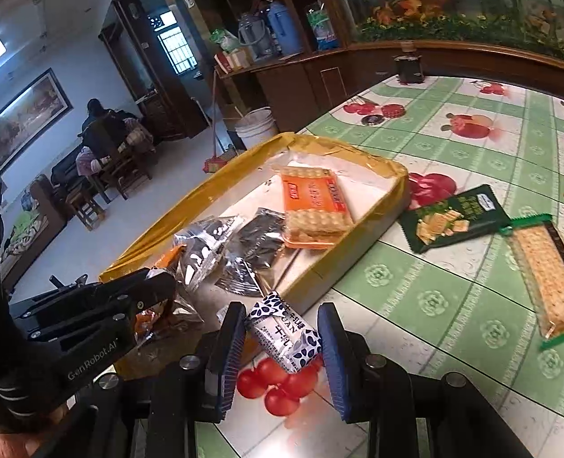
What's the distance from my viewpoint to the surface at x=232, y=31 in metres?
1.67
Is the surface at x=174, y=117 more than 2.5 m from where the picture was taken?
Yes
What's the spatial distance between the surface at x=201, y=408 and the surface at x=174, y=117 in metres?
3.99
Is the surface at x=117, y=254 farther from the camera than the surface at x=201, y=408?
Yes
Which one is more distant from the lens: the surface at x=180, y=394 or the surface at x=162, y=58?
surface at x=162, y=58
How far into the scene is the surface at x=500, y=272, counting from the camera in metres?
0.15
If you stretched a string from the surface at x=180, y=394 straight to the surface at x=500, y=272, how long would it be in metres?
0.21
